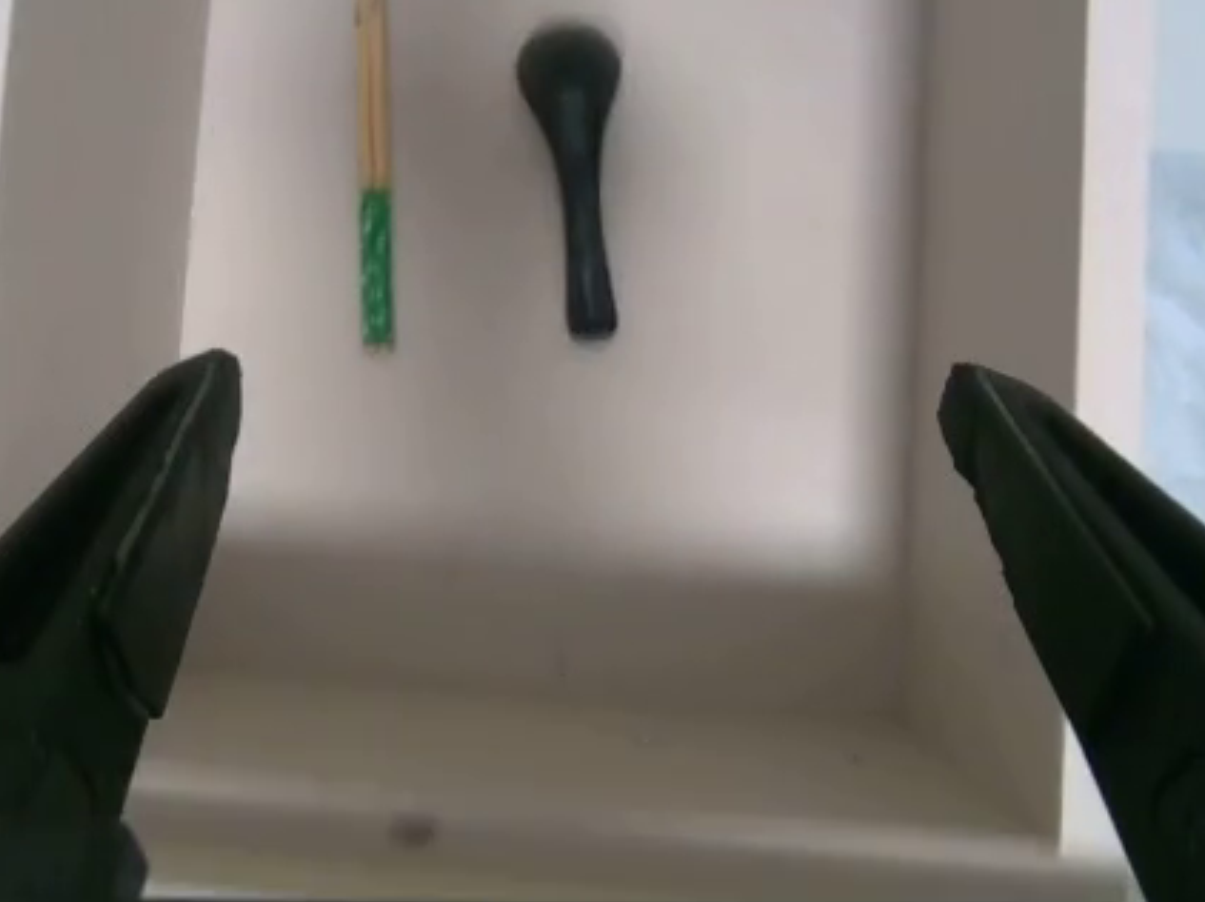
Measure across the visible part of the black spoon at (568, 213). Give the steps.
Actual span ≈ 13.3 cm
Endpoints: (568, 27), (568, 329)
Span in the image = 329 - 27 = 302 px
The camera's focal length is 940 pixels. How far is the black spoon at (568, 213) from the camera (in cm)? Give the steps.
Distance = focal length · actual span / span in the image = 940 · 13.3 / 302 = 41.4 cm
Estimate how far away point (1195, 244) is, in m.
0.75
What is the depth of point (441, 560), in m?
0.42
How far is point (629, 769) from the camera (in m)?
0.32
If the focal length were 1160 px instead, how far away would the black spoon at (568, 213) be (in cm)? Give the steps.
Distance = focal length · actual span / span in the image = 1160 · 13.3 / 302 = 51.1 cm
